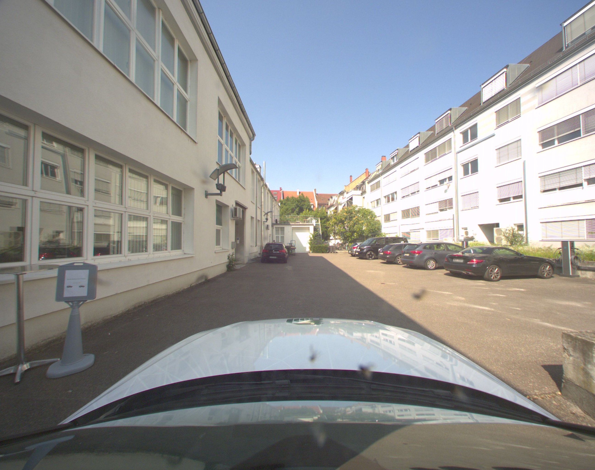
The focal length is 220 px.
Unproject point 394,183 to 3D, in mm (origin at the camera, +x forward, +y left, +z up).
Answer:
(33683, -14032, 7540)

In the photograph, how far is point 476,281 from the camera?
8197 millimetres

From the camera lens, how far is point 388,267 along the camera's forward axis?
12.9 m

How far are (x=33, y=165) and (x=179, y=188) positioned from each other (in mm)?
3903

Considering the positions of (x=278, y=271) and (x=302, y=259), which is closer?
(x=278, y=271)

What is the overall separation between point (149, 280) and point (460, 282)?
9.75 meters

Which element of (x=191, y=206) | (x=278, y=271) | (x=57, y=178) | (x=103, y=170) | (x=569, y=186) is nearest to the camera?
(x=103, y=170)

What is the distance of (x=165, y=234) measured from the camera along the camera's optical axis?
643 centimetres

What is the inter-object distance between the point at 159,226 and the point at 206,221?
181 centimetres

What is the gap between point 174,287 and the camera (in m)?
6.15

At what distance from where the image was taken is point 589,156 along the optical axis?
498 inches

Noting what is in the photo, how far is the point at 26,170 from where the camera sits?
3.15 metres

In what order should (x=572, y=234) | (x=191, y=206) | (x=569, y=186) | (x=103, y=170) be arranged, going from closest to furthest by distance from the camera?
(x=103, y=170) → (x=191, y=206) → (x=572, y=234) → (x=569, y=186)

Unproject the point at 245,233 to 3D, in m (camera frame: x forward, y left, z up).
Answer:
(14.07, 3.54, 0.02)

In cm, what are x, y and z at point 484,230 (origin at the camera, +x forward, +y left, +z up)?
(1960, -1606, 31)

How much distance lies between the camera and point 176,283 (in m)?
6.26

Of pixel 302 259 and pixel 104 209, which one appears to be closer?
pixel 104 209

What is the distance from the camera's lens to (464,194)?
2118 centimetres

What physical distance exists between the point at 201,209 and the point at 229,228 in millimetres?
3083

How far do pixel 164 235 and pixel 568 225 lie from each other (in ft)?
70.7

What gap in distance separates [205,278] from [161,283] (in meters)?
2.56

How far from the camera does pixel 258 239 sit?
22.1m

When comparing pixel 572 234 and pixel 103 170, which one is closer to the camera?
pixel 103 170
